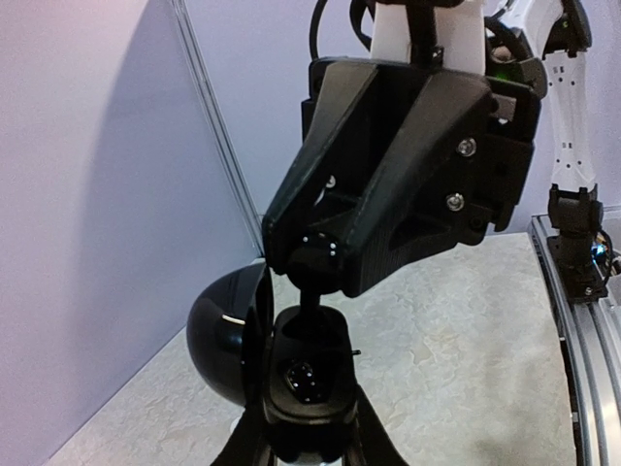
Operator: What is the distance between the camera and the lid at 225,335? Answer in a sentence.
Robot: The camera is 2.8 inches from the lid at 225,335.
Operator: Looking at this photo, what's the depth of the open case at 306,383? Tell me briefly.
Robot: Maybe 2.6 inches.
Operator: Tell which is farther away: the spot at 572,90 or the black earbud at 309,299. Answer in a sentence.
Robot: The spot at 572,90 is further.
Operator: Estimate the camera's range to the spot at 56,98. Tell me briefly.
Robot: Looks like 18.7 inches.
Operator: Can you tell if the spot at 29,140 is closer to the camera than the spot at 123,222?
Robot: Yes.
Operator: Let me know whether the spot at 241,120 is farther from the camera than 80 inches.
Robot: No.
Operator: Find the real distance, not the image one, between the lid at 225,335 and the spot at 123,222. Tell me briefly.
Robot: approx 25.4 inches
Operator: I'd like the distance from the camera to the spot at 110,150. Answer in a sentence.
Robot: I'd estimate 23.1 inches.
